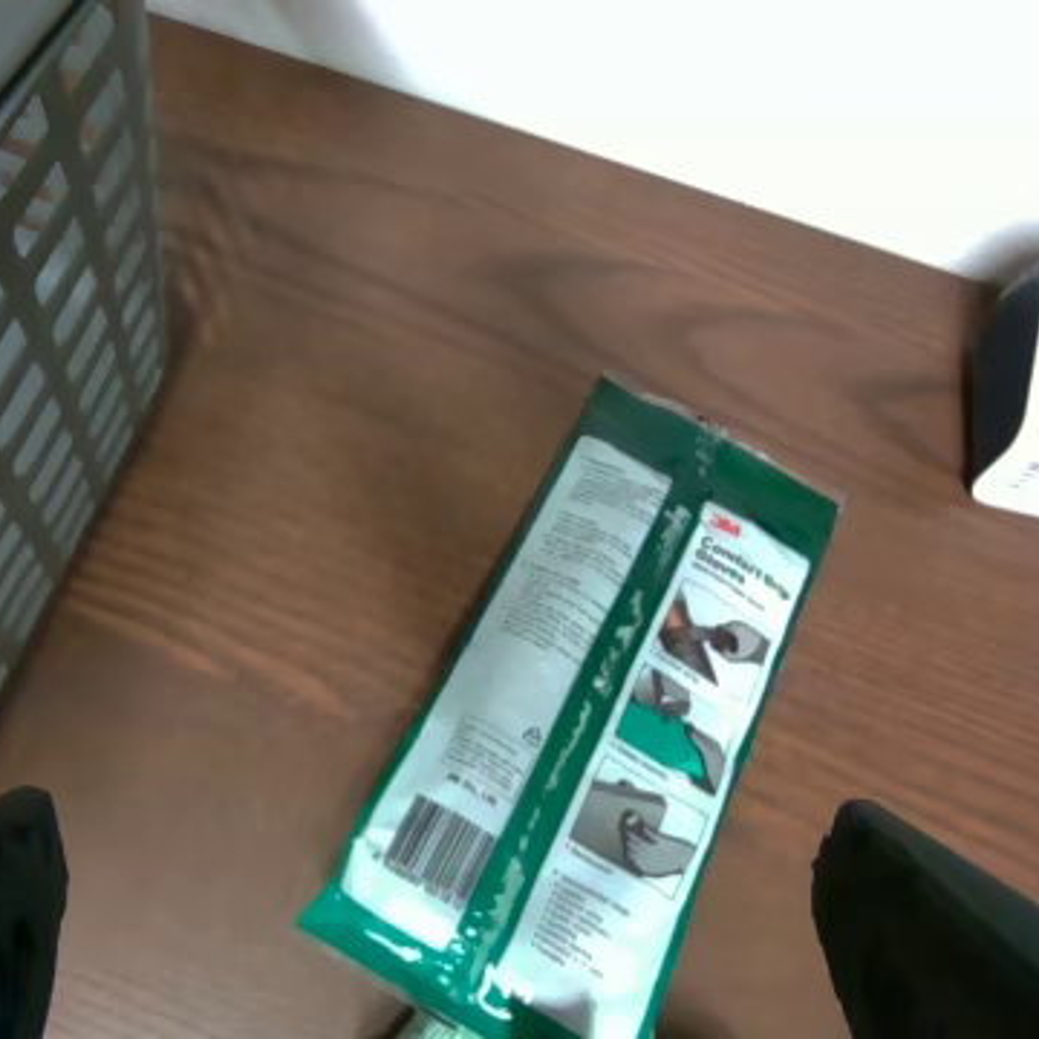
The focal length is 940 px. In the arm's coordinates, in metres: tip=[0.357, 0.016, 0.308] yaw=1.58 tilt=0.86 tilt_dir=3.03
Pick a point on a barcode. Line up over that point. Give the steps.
Barcode: at (437, 852)
Where the gripper would land: (339, 897)
Offset right in the picture ≈ 0.037 m
Offset up in the picture ≈ 0.017 m
Picture right, in the arm's axes = (cos(yaw), sin(yaw)) = (cos(1.58), sin(1.58)) = (-0.009, 1.000)
Picture up, in the arm's axes = (-sin(yaw), cos(yaw)) = (-1.000, -0.009)
Move = offset right × picture right + offset up × picture up = 0.037 × (-0.009, 1.000) + 0.017 × (-1.000, -0.009) = (-0.017, 0.037) m
Goal = tip + move = (0.357, 0.016) + (-0.017, 0.037) = (0.340, 0.053) m
Distance to move = √((-0.017)² + 0.037²) = 0.041 m
Already lined up (within 0.02 m)? 0.041 ≥ 0.02, so no
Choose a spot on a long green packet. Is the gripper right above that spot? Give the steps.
Long green packet: at (503, 899)
Where the gripper would land: (339, 897)
Offset right in the picture ≈ 0.063 m
Offset up in the picture ≈ 0.000 m
Picture right, in the arm's axes = (cos(yaw), sin(yaw)) = (cos(1.58), sin(1.58)) = (-0.009, 1.000)
Picture up, in the arm's axes = (-sin(yaw), cos(yaw)) = (-1.000, -0.009)
Move = offset right × picture right + offset up × picture up = 0.063 × (-0.009, 1.000) + 0.000 × (-1.000, -0.009) = (-0.001, 0.063) m
Goal = tip + move = (0.357, 0.016) + (-0.001, 0.063) = (0.356, 0.079) m
Distance to move = √((-0.001)² + 0.063²) = 0.063 m
Lined up (within 0.02 m)? 0.063 ≥ 0.02, so no
